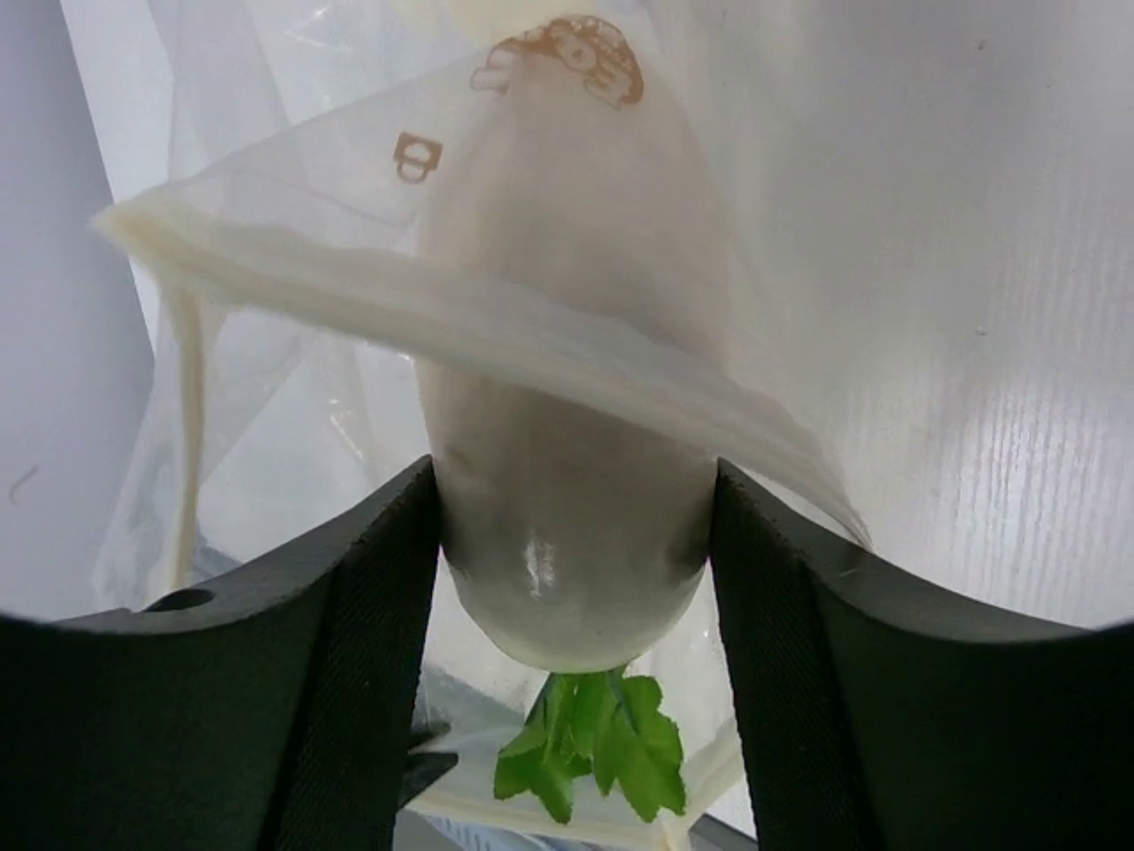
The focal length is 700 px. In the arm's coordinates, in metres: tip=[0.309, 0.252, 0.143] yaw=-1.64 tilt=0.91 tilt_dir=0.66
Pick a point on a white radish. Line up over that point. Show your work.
White radish: pixel (564, 585)
Going straight down, the gripper lands at: (569, 508)
Gap right in the picture: about 0.016 m
Gap up in the picture: about -0.005 m
Picture right, in the arm's axes = (cos(yaw), sin(yaw)) = (cos(-1.64), sin(-1.64)) = (-0.069, -0.998)
Picture up, in the arm's axes = (-sin(yaw), cos(yaw)) = (0.998, -0.069)
Move = gap right * picture right + gap up * picture up = 0.016 * (-0.069, -0.998) + (-0.005) * (0.998, -0.069) = (-0.006, -0.016) m
Goal = tip + move = (0.309, 0.252) + (-0.006, -0.016) = (0.303, 0.236) m
Length of the move = sqrt((-0.006)^2 + (-0.016)^2) = 0.017 m
Already lined up (within 0.02 m)? 0.017 < 0.02, so yes
